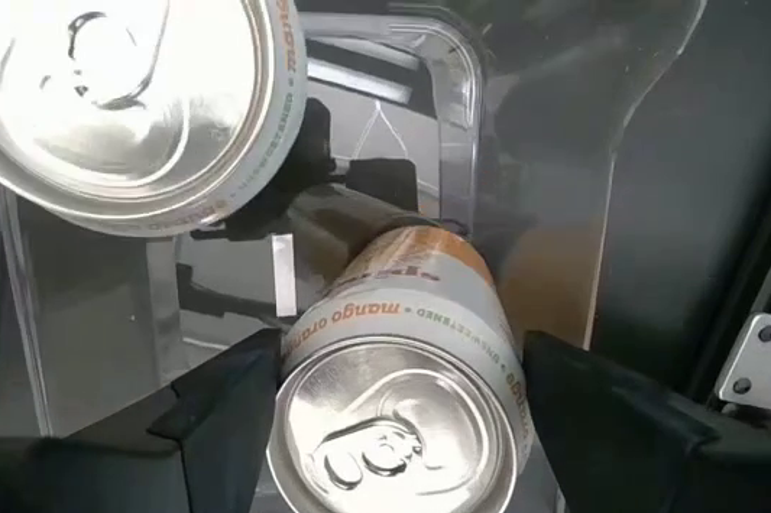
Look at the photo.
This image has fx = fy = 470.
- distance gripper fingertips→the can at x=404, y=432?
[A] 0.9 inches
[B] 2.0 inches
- A
